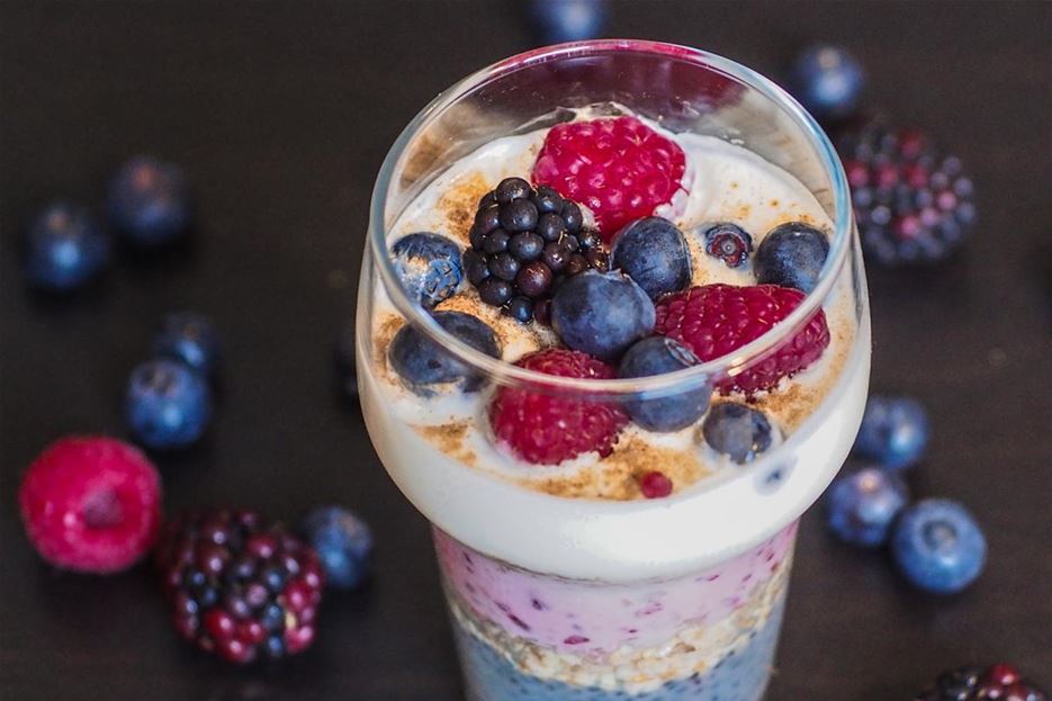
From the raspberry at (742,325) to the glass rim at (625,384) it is 22 mm.
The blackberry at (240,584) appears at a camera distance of 394 mm.
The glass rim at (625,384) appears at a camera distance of 301 mm.
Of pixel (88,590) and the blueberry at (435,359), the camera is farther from pixel (88,590).
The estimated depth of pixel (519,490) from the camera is 312 mm.
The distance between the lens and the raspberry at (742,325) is 313 mm.
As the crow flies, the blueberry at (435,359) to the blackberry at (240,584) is 96 mm.
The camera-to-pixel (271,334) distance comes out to 448 mm.
